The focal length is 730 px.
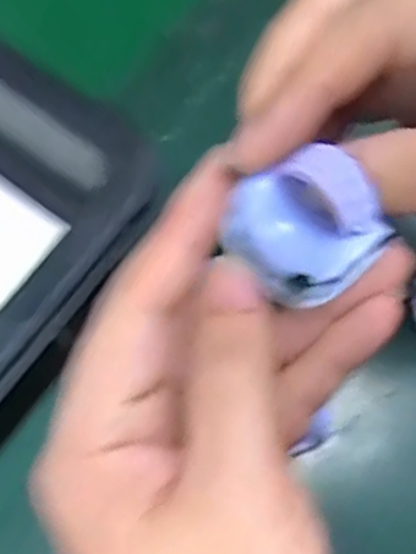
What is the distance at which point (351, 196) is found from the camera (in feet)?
0.638

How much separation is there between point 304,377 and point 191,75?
208 mm

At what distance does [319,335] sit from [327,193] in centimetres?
4.2

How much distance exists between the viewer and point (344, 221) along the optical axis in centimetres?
19.5

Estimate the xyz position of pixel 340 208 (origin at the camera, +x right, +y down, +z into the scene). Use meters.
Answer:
(0.035, -0.018, 0.194)

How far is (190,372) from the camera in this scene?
0.608ft

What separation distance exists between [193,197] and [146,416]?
6.0cm

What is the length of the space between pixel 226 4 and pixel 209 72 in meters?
0.034

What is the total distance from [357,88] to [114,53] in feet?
3.919

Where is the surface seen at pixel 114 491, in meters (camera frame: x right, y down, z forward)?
(-0.023, 0.052, 0.174)

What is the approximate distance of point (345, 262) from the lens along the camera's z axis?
19.8cm

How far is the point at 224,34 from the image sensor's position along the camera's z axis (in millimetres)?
370

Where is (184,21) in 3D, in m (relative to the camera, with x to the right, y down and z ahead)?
(-0.012, -0.125, 0.375)

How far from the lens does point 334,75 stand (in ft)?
0.634

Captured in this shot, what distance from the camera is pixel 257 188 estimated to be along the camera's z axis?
0.201m

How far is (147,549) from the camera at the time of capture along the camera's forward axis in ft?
0.551

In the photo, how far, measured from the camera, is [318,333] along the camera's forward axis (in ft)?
0.690

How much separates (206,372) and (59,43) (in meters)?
1.202
